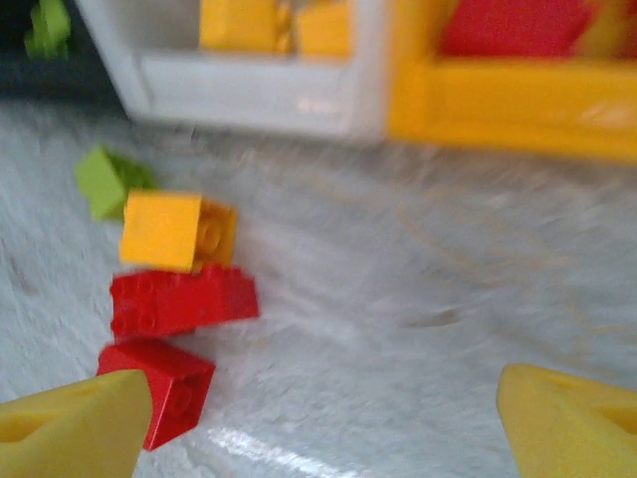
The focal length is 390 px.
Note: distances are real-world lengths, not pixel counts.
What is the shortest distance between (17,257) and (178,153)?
0.410 ft

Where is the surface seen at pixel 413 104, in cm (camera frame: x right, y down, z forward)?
(3.1, -4.5, 12.9)

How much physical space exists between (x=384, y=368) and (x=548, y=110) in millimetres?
112

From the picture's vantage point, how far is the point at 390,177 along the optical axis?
171 millimetres

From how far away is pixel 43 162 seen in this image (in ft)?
0.778

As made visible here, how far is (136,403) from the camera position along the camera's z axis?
0.289 ft

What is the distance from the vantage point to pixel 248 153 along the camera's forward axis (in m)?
0.194

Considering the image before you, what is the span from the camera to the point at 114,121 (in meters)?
0.223

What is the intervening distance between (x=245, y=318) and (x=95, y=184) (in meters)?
0.095

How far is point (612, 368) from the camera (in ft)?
0.453

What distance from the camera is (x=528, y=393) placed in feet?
0.267

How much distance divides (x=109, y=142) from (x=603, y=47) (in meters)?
0.243

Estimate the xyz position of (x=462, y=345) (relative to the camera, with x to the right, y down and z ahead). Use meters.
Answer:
(0.057, 0.042, 0.154)

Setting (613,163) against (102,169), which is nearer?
(613,163)

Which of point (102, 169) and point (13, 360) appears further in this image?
point (13, 360)

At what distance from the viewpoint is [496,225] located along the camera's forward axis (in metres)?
0.156

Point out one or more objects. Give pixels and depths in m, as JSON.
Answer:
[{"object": "loose red brick", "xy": [164, 383], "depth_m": 0.156}]

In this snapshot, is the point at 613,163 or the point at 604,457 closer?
the point at 604,457
